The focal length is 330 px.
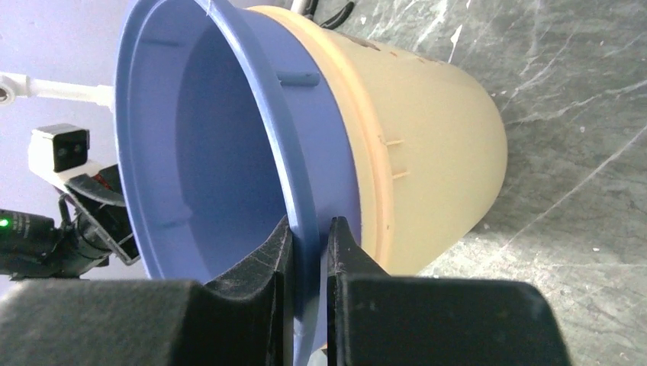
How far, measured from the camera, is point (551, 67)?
31.9cm

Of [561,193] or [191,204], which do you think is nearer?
[191,204]

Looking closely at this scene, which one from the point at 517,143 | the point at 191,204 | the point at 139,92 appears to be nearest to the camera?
the point at 139,92

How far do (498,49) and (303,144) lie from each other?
12.76 inches

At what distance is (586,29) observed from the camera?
0.297 m

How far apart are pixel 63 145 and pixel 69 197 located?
0.180ft

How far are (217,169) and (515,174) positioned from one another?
0.298m

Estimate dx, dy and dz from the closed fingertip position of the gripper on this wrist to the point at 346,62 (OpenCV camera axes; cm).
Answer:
(1.4, -7.6, 1.0)

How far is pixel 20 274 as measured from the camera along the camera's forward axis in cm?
34.7

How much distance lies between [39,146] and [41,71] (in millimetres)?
378

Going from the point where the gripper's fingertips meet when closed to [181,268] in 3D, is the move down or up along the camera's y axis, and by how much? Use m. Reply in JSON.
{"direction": "down", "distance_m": 0.052}

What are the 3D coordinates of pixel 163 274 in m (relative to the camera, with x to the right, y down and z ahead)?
(-0.129, 0.073, 0.257)

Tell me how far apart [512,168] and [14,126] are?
82.9 centimetres

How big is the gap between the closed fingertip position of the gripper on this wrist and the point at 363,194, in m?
0.025

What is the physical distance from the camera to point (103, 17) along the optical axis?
601mm

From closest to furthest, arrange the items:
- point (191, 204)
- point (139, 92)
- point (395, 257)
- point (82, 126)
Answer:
point (395, 257)
point (139, 92)
point (191, 204)
point (82, 126)

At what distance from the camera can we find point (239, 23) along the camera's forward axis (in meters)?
0.127

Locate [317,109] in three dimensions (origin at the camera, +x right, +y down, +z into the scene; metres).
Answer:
(-0.005, -0.032, 0.145)

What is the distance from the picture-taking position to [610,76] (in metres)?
0.284

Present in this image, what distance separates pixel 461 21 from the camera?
1.289 ft

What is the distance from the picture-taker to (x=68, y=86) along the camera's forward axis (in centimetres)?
52.1

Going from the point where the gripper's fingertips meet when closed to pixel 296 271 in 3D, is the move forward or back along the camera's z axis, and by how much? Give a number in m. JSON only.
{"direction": "back", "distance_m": 0.060}

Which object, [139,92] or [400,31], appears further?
[400,31]

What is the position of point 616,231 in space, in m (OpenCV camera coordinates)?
(0.245, 0.043, 0.279)

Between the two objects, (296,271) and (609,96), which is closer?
(296,271)

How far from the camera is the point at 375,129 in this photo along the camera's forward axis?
0.155 metres

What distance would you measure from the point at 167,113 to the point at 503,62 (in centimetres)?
33.7
